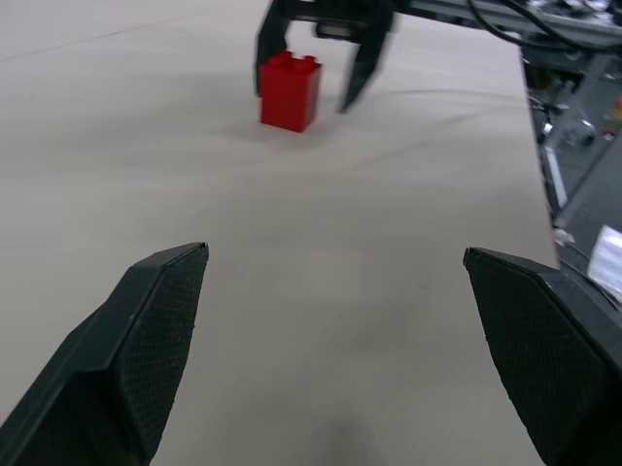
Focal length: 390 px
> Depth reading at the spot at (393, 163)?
0.235 metres
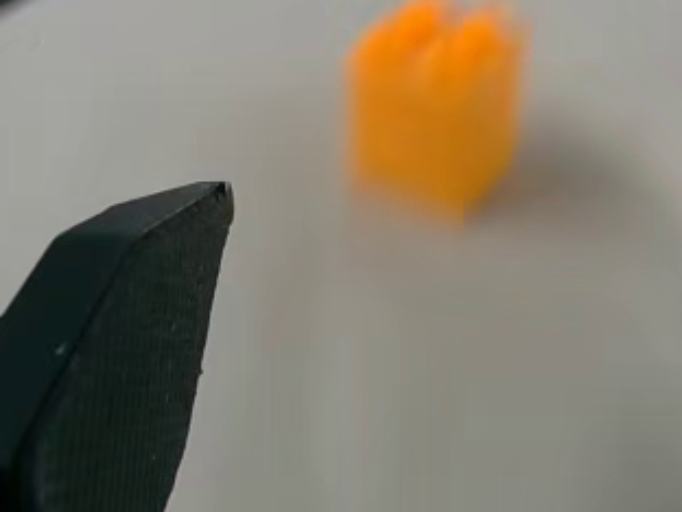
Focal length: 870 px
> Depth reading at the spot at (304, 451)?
0.145 metres
